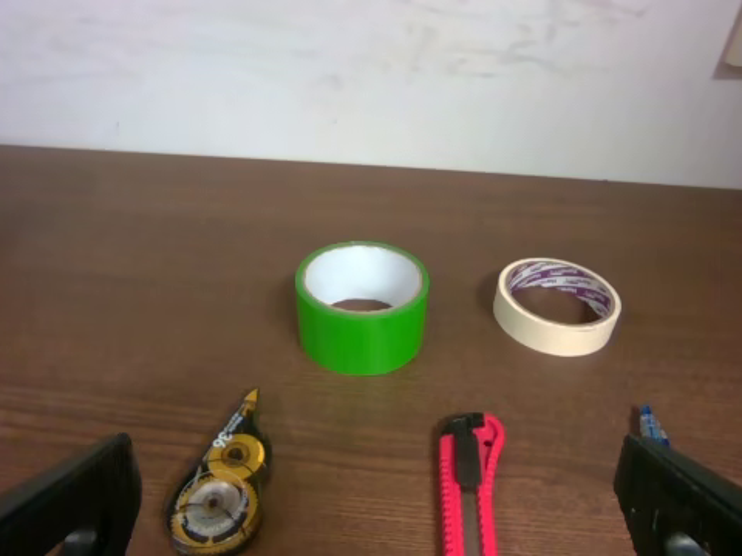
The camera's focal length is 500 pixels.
Input: Tap the cream tape roll at (560, 339) on its left side, camera view. Does the cream tape roll at (560, 339) end up closer or farther, relative to the green tape roll at (360, 342)?
Output: farther
Input: Which horizontal direction in the image must a gripper holding the cream tape roll at (560, 339) go to deliver it to the green tape roll at (360, 342), right or left?
Output: left
Input: Working up from the photo's lower edge, would the red box cutter be met sooner than the cream tape roll at (560, 339)?
Output: yes
